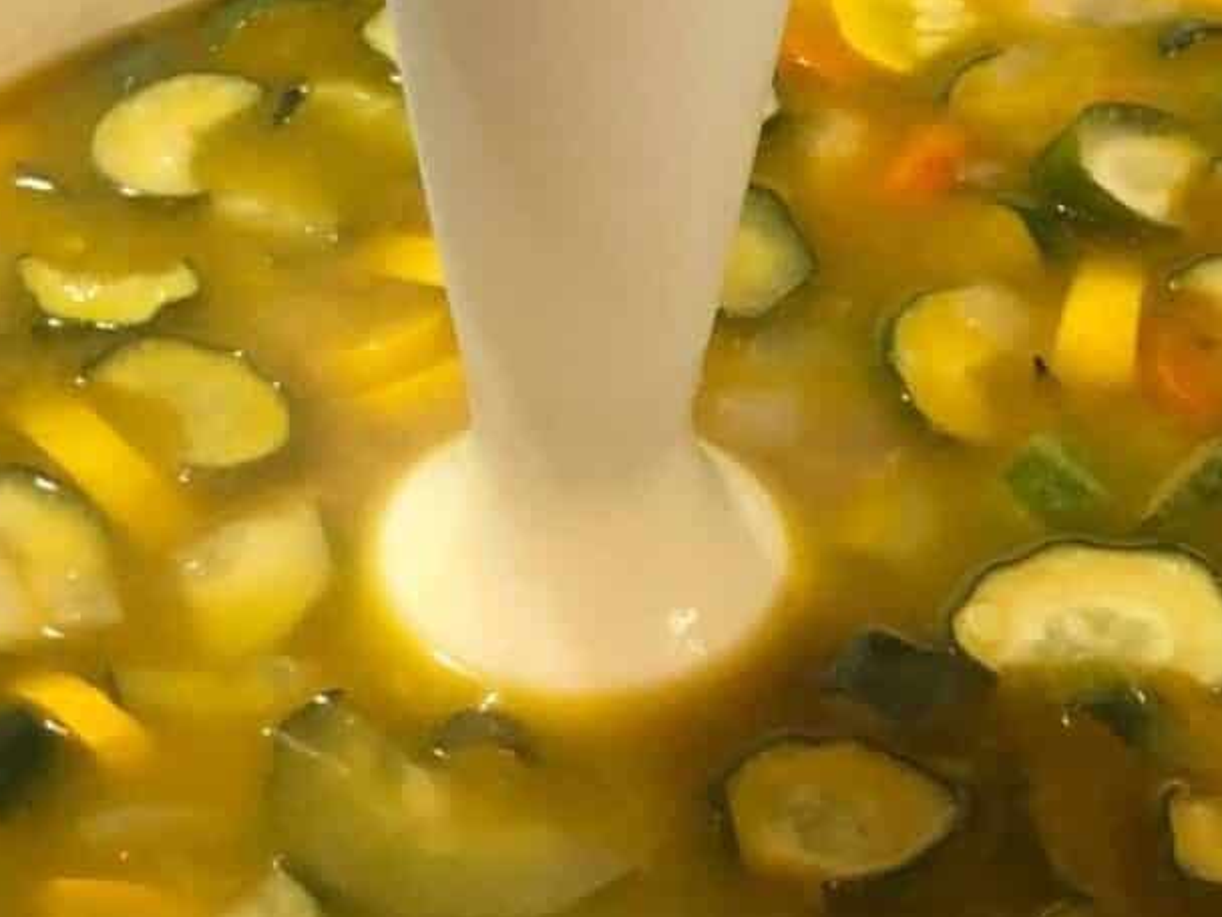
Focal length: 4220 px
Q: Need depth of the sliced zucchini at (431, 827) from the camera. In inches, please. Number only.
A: 24.7
